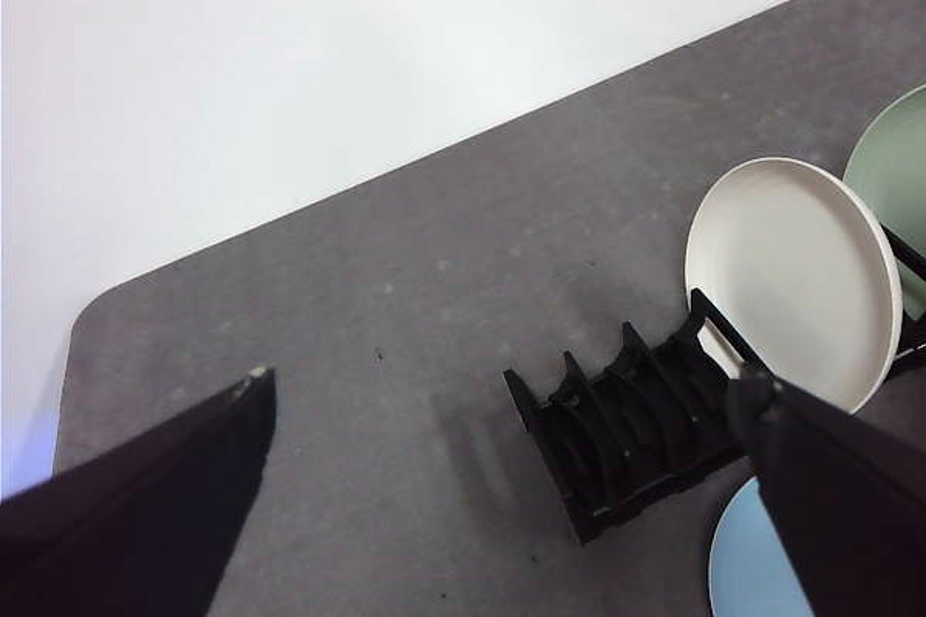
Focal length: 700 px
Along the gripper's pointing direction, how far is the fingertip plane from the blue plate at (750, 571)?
26.7 cm or so.

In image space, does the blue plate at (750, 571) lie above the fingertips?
No.

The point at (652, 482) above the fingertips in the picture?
No.

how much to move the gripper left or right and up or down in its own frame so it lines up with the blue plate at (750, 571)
You'd move 17.0 cm to the right and 31.2 cm down.

